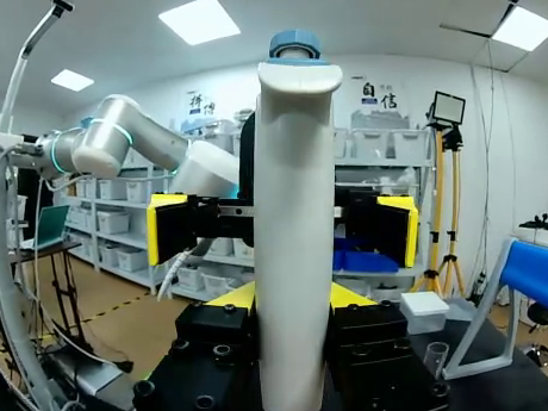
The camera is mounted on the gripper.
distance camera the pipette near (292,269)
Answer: 0.07 metres
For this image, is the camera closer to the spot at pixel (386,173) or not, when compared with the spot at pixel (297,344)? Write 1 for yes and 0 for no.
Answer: 0
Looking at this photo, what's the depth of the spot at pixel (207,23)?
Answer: 1.77 metres
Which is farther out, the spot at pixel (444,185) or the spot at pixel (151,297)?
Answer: The spot at pixel (151,297)
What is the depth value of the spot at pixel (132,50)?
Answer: 2.12 metres
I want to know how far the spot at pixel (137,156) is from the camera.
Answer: 2.41 metres
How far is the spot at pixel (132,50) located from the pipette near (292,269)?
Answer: 3.14 metres
